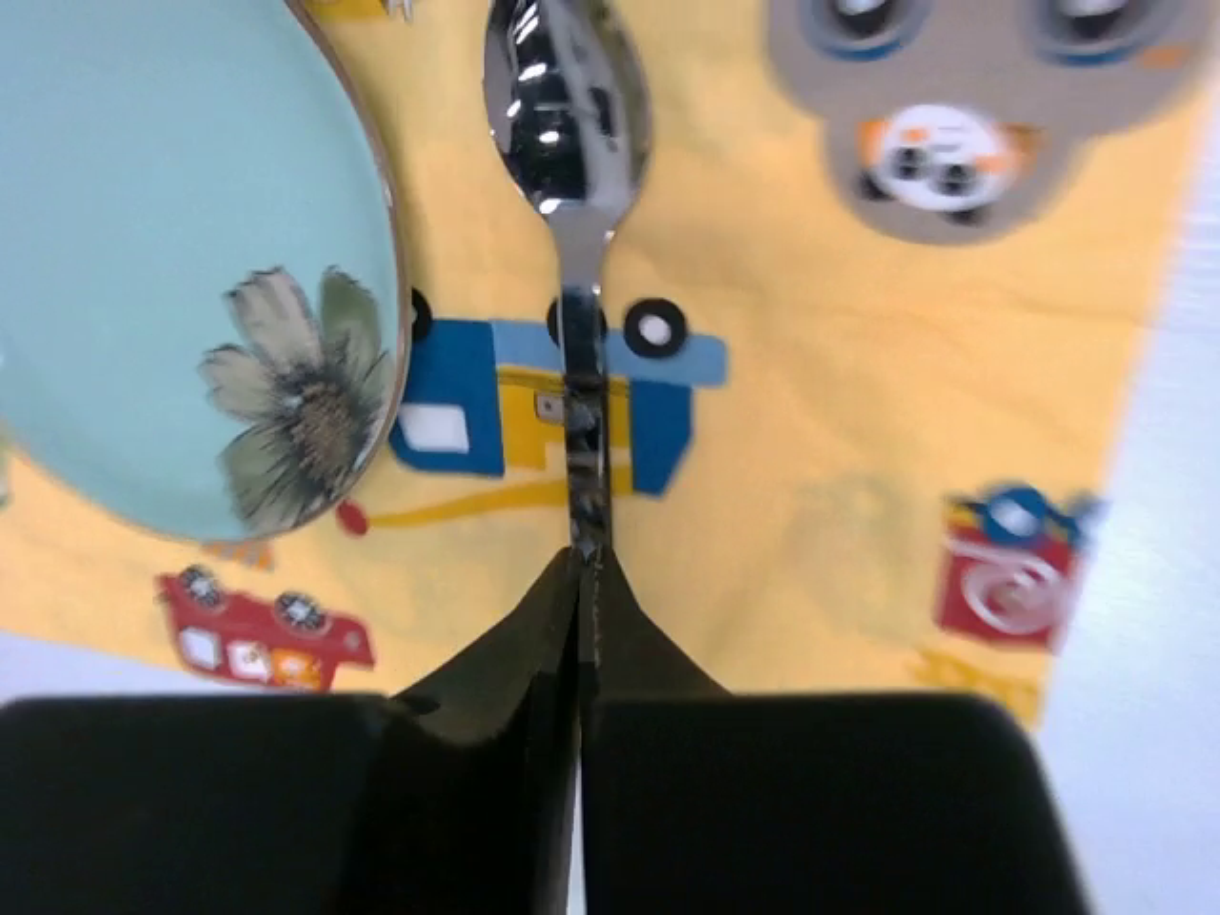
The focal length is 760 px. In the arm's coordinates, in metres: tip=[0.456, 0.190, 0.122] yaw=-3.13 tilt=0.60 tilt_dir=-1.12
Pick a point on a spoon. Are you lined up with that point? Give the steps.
Spoon: pixel (567, 115)
Spot straight below the gripper: (675, 437)
Offset right in the image ~ -0.024 m
Offset up in the image ~ 0.087 m
Image right, in the arm's axes = (cos(yaw), sin(yaw)) = (cos(-3.13), sin(-3.13)) = (-1.000, -0.012)
Image up, in the arm's axes = (-sin(yaw), cos(yaw)) = (0.012, -1.000)
Move = offset right * image right + offset up * image up = -0.024 * (-1.000, -0.012) + 0.087 * (0.012, -1.000) = (0.025, -0.087) m
New position = tip + move = (0.456, 0.190) + (0.025, -0.087) = (0.481, 0.103) m
Length of the move = sqrt(0.025**2 + (-0.087)**2) = 0.091 m
Lined up (within 0.02 m)? 0.091 >= 0.02, so no
